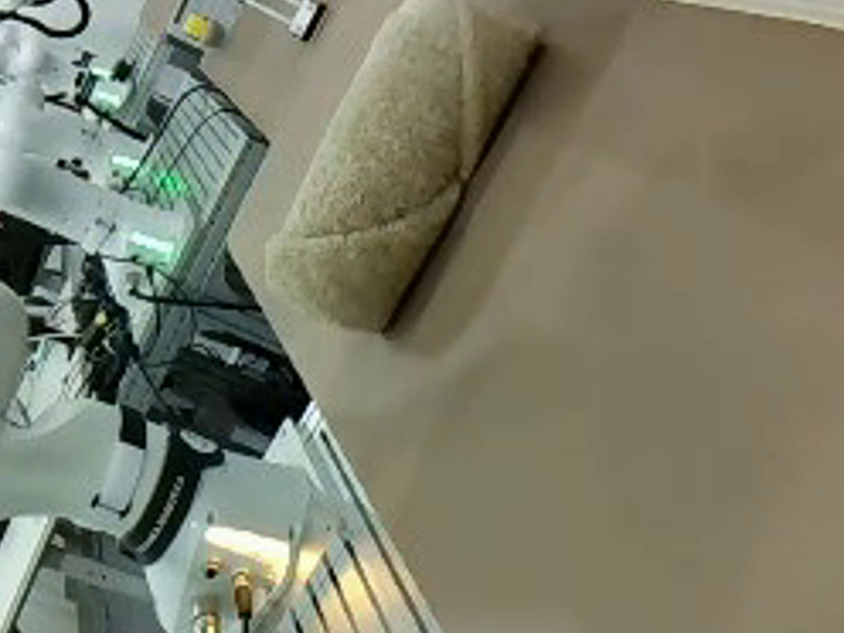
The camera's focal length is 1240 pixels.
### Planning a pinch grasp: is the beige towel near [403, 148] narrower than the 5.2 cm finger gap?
No.

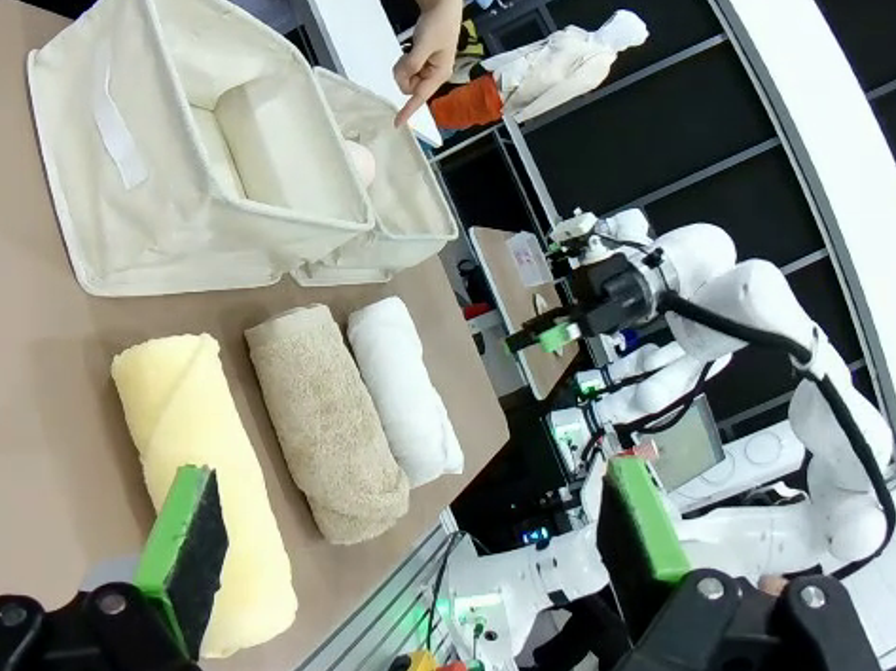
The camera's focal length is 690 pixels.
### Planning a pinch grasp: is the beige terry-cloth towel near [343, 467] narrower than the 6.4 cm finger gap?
No.

